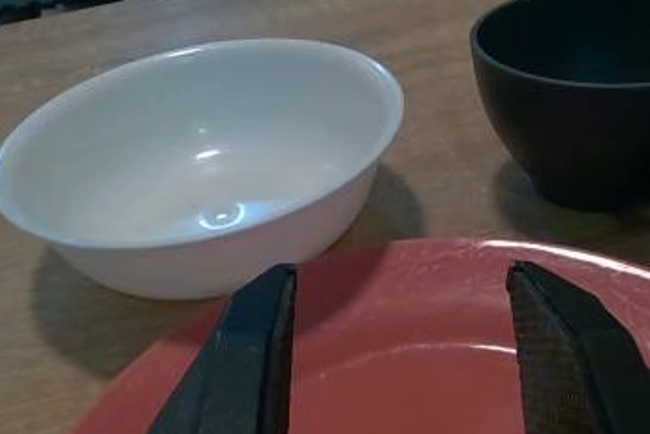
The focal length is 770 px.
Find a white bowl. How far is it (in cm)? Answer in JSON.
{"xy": [200, 166], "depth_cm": 34.1}
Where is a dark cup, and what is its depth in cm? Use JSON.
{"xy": [558, 85], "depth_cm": 25.3}
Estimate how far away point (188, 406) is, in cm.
7.6
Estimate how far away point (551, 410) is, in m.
0.09
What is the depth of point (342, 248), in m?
0.30
